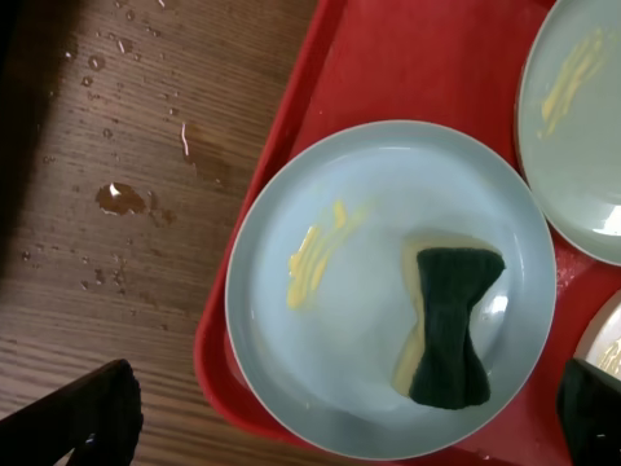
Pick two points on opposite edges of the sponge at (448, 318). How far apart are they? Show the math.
Actual size ~ 8.3 cm
Opposite edges: (441, 406), (455, 248)
Size in the image = sqrt((455 - 441)**2 + (406 - 248)**2) = 159 px
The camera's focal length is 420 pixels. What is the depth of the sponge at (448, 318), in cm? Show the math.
Depth = focal length * actual size / size in the image = 420 * 8.3 / 159 = 21.9 cm
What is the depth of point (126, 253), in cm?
21.9
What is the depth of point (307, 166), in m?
0.220
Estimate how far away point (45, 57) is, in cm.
20.5
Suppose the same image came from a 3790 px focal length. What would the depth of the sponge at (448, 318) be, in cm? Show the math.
Depth = focal length * actual size / size in the image = 3790 * 8.3 / 159 = 197.8 cm
